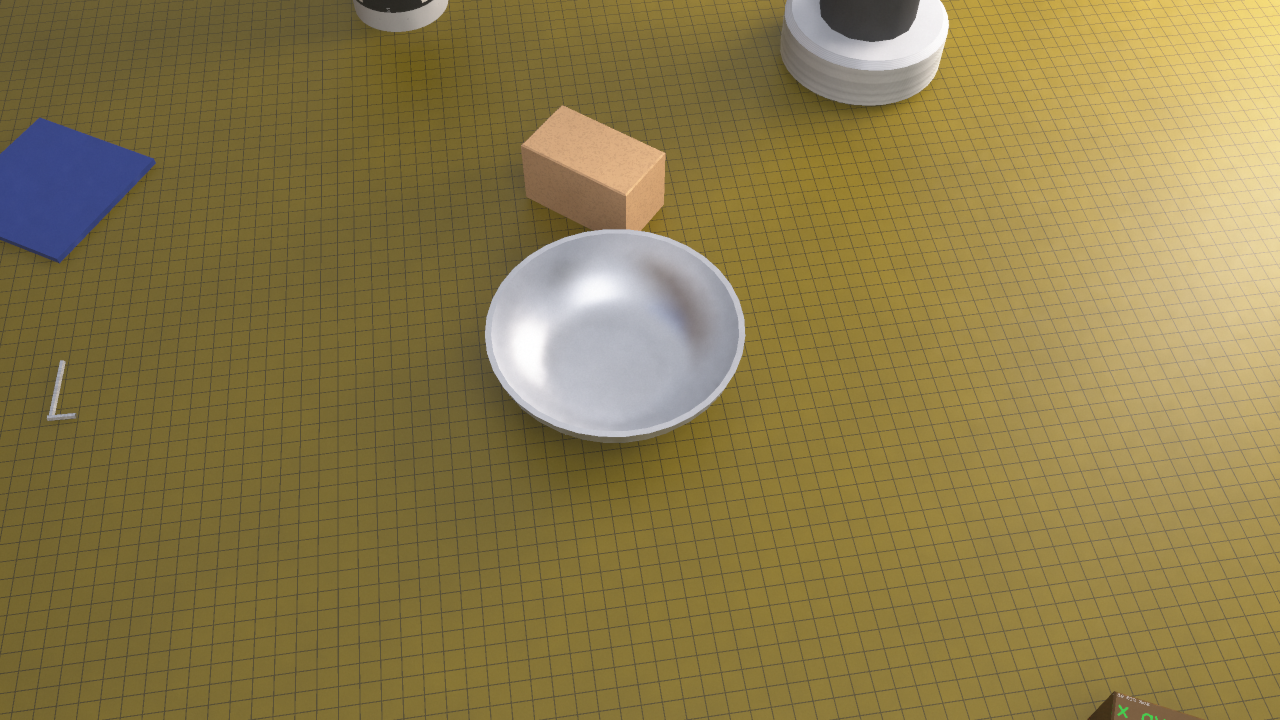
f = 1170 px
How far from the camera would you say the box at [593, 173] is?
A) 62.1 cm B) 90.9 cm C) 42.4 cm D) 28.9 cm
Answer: A
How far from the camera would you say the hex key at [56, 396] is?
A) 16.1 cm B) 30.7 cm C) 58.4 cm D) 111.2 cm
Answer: C
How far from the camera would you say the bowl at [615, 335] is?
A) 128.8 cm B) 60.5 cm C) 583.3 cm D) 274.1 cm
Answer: B
